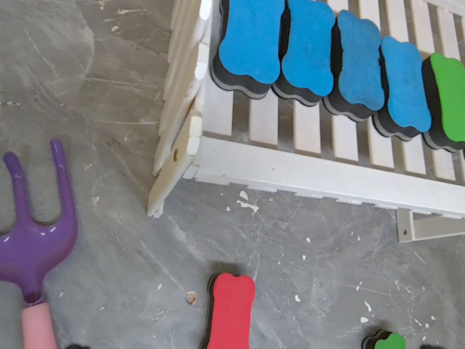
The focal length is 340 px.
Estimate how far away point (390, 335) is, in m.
0.34
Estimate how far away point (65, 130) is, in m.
0.30
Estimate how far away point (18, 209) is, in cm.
26.7
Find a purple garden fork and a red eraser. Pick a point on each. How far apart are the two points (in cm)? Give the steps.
Purple garden fork: pixel (19, 255), depth ~ 25.5 cm
Red eraser: pixel (227, 332), depth ~ 28.2 cm
Gap across the image ~ 16.7 cm
Depth gap = 28.2 - 25.5 = 2.7 cm
Total distance = sqrt(gap across the image**2 + depth gap**2) = sqrt(16.7**2 + 2.7**2) = 16.9 cm
